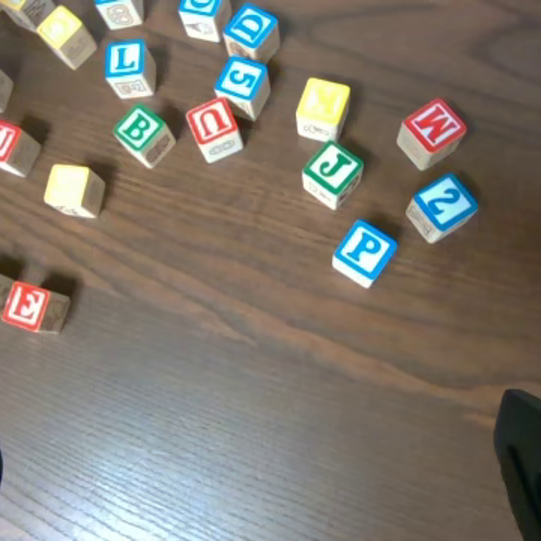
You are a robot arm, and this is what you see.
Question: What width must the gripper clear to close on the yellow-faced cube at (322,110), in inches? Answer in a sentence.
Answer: It's about 1.2 inches across.

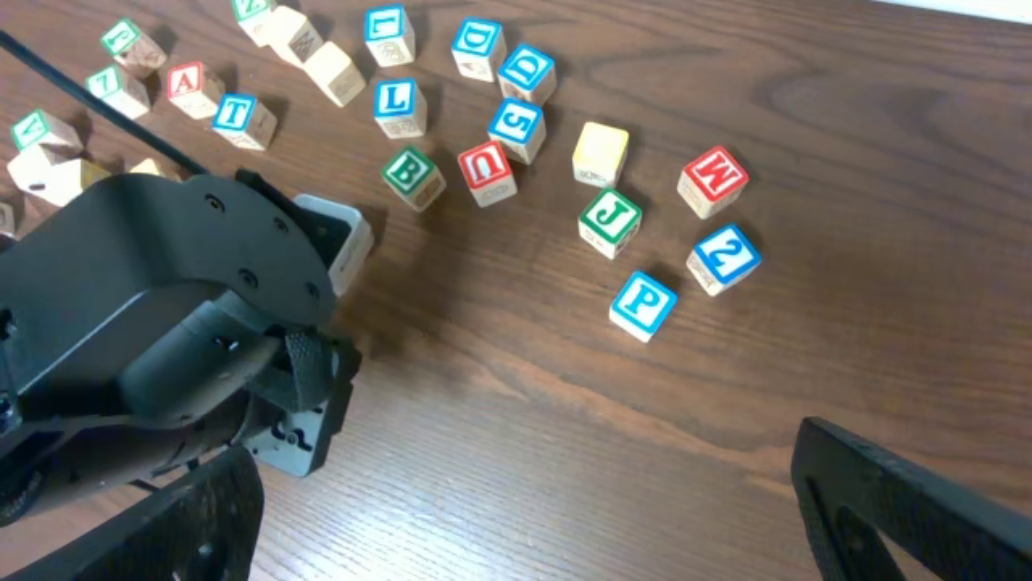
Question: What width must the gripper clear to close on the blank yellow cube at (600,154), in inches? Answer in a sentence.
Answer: It's about 1.3 inches across.

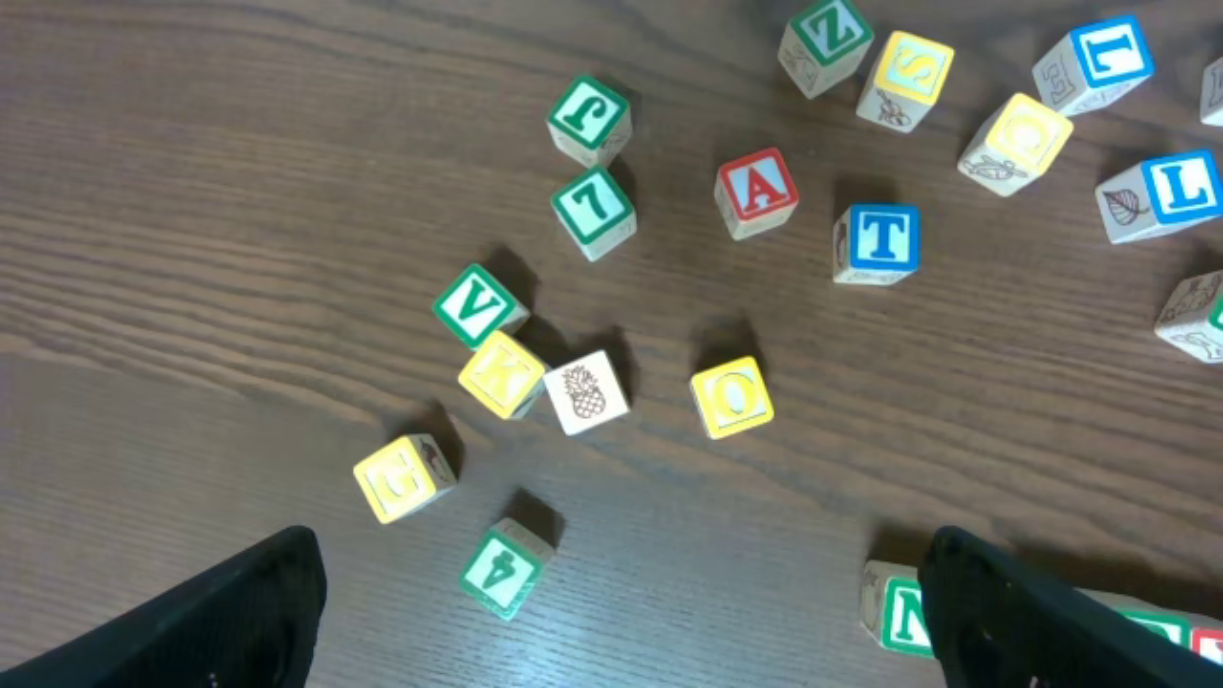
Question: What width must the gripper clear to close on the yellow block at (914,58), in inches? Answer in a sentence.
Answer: It's about 1.2 inches across.

